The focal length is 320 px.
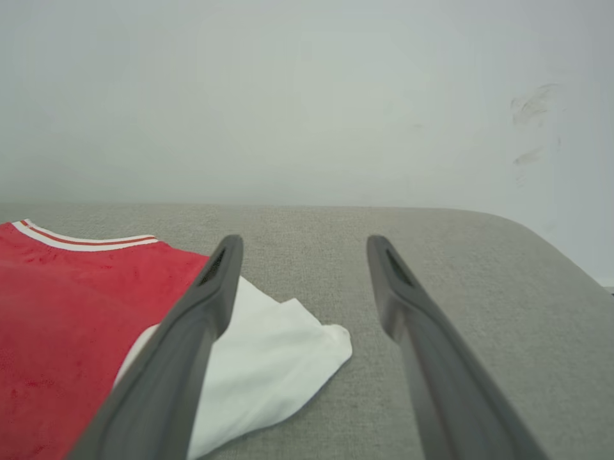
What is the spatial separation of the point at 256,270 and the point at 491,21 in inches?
19.14

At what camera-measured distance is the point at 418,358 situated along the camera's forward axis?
70 mm

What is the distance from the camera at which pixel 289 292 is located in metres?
0.25

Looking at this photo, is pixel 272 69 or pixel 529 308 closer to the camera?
pixel 529 308

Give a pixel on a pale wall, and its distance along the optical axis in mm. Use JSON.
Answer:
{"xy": [302, 96], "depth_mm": 481}

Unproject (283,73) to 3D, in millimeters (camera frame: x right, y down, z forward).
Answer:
(-36, -235, 464)

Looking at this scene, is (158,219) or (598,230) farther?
(598,230)

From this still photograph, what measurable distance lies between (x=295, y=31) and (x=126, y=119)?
0.966 feet

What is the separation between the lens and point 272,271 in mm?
272

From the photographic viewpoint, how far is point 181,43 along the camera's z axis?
17.26 inches

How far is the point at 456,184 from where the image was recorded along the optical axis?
56.2 cm

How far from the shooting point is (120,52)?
0.44 meters

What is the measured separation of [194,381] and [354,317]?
7.01 inches

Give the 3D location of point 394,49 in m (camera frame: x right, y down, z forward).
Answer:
(0.128, -0.265, 0.454)

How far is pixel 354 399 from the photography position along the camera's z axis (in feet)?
0.60

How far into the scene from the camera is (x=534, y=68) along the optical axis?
1.548 feet

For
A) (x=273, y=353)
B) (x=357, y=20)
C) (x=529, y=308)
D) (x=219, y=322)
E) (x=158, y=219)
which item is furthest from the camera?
(x=357, y=20)

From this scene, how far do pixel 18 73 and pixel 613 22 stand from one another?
2.963 ft
